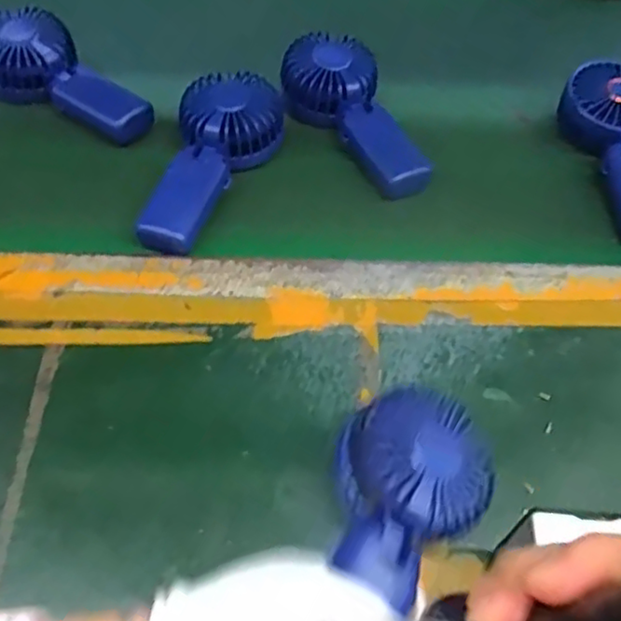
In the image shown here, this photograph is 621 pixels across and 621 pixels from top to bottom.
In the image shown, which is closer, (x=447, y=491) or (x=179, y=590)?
(x=179, y=590)

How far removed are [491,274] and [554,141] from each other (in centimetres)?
16.2

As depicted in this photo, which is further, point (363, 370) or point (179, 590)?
point (363, 370)

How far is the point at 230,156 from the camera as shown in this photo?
52.6cm

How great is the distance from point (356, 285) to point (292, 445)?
0.13 m

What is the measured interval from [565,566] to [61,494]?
306 mm

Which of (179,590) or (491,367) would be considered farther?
(491,367)

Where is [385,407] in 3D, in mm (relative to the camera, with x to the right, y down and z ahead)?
(42, 55, 364)

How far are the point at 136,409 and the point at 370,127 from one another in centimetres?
30.3

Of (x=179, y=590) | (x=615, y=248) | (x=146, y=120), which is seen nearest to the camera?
(x=179, y=590)

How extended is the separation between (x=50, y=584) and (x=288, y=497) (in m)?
0.14

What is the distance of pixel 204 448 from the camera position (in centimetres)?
40.7

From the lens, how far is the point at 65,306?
458mm

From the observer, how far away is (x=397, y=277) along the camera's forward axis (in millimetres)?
484

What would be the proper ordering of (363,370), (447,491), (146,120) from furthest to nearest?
1. (146,120)
2. (363,370)
3. (447,491)

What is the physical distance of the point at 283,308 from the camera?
0.47 m

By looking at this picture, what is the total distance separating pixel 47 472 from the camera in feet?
1.29

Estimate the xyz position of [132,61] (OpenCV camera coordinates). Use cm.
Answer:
(-17.3, -24.3, 63.2)

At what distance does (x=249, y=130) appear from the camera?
1.724ft

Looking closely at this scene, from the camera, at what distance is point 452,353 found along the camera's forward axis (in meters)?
0.45

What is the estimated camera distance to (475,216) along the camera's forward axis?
0.55m

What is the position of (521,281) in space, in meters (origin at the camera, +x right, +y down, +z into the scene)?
(0.158, -0.022, 0.486)

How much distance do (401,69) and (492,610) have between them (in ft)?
1.83
